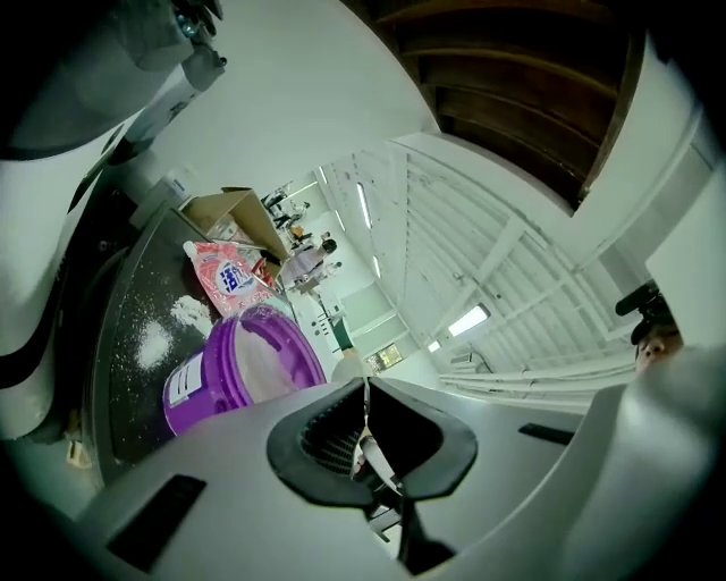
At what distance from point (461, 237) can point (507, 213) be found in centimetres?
88.9

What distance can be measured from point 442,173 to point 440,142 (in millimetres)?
600

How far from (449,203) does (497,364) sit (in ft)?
8.536

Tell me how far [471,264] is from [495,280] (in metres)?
0.442

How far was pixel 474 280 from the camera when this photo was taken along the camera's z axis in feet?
7.281

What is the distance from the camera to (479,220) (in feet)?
5.448

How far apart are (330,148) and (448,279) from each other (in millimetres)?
2721

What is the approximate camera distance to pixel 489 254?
173.6cm

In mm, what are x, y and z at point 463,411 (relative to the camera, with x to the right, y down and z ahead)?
(44, 50, 58)

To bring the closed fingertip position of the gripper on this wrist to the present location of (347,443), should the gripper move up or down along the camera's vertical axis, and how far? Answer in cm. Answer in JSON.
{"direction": "down", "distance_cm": 3.1}

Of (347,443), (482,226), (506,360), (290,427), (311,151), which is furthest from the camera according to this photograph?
(506,360)

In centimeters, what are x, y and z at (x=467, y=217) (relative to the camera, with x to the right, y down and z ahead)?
(132.3, -95.5, 181.6)

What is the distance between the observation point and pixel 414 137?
112.6 centimetres

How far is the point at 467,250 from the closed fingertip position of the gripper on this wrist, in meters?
2.573

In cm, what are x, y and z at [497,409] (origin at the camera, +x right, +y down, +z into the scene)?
(5.5, 4.7, 5.1)

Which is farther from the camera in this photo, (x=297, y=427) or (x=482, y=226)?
(x=482, y=226)

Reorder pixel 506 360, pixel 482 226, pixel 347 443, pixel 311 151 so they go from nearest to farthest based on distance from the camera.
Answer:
pixel 347 443 → pixel 311 151 → pixel 482 226 → pixel 506 360

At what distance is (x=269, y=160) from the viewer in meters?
0.924

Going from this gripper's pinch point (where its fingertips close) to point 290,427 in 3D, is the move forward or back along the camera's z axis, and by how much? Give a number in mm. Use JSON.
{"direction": "back", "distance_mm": 55}

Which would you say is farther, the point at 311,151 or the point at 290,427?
the point at 311,151

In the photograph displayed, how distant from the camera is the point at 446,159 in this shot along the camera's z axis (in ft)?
4.490

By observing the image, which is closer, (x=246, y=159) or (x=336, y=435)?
(x=336, y=435)

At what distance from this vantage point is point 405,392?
83 mm

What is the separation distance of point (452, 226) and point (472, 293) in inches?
41.52

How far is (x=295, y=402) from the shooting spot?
7.1cm

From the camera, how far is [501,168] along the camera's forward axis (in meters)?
0.876

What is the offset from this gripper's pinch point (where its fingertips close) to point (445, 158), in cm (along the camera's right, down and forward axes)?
(84.9, -144.2, 125.9)
